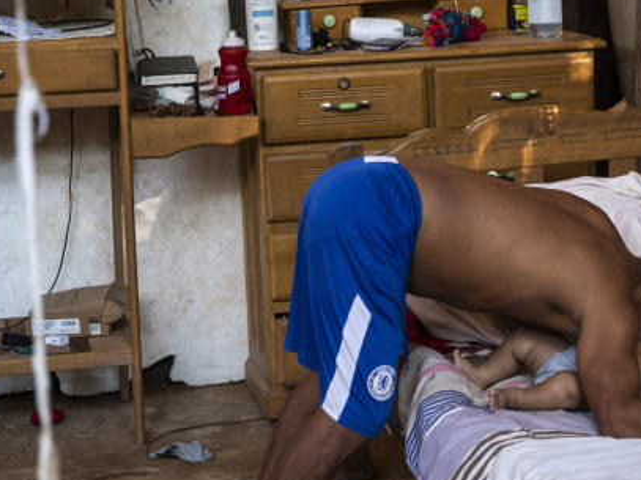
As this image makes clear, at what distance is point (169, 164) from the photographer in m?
4.70

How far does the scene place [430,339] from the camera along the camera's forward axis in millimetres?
3582

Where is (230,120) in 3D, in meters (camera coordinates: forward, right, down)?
(4.14, -0.25, -0.34)

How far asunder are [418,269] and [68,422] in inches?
71.9

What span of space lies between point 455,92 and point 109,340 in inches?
49.4

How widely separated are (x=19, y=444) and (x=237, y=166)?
111 cm

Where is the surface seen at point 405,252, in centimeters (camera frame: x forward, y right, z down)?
(297, 17, 3)

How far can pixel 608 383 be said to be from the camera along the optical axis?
9.36ft

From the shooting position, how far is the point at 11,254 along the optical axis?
15.4 ft

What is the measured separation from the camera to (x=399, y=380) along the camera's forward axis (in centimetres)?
349

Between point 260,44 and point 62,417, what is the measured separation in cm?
130

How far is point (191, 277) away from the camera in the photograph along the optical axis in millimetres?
4769

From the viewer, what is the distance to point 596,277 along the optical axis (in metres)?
2.92

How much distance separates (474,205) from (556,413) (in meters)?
0.47

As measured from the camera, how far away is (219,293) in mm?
4790

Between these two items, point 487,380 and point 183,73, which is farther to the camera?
point 183,73

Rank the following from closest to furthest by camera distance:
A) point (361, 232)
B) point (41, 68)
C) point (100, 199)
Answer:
point (361, 232) < point (41, 68) < point (100, 199)

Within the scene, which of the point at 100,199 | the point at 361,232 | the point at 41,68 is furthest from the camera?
the point at 100,199

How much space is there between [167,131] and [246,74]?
278mm

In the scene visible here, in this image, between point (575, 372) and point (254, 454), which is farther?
point (254, 454)

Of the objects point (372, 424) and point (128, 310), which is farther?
point (128, 310)

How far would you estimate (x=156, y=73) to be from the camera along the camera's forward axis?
4293 mm

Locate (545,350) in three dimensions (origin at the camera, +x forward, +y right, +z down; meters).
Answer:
(3.25, 0.50, 0.25)
